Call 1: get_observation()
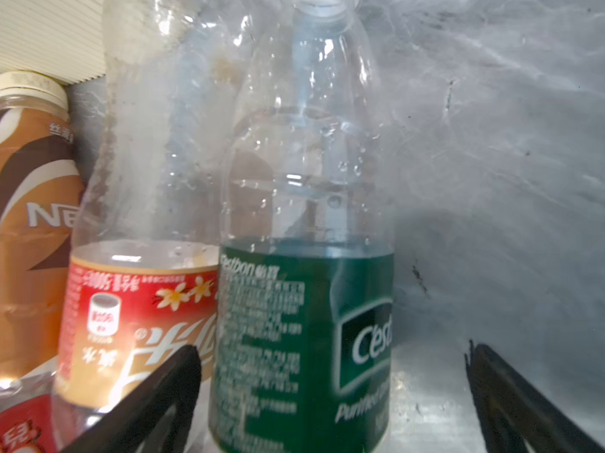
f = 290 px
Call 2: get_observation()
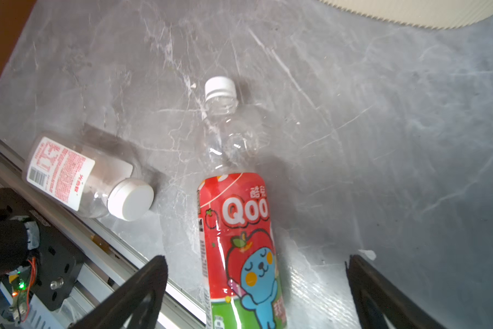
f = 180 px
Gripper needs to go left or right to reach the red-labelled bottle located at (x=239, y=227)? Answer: Left
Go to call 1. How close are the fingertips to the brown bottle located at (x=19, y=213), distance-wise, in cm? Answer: 16 cm
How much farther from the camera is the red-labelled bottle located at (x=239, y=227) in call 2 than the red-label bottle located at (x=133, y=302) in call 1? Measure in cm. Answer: 3 cm
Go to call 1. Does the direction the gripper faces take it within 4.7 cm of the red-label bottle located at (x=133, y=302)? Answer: No
